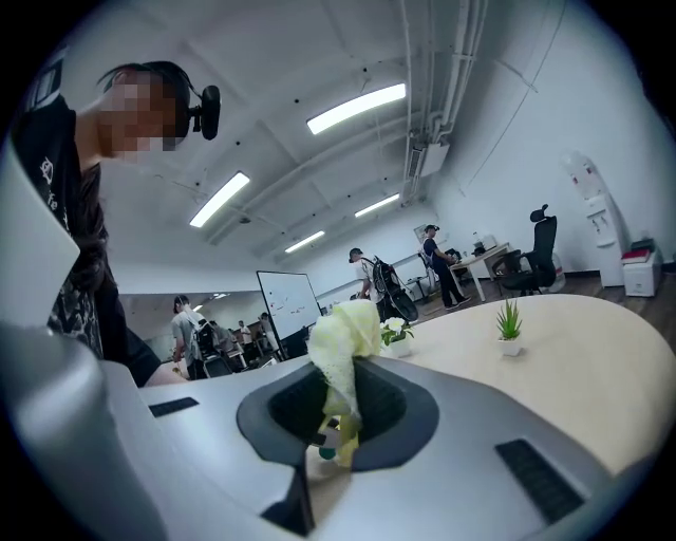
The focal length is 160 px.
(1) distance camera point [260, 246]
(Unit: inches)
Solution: 195.9
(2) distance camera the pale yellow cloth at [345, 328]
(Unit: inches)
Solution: 3.9
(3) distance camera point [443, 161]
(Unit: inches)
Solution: 111.5
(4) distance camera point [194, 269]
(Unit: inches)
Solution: 114.6
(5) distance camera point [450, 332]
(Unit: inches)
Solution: 20.9
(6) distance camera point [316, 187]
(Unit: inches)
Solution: 134.7
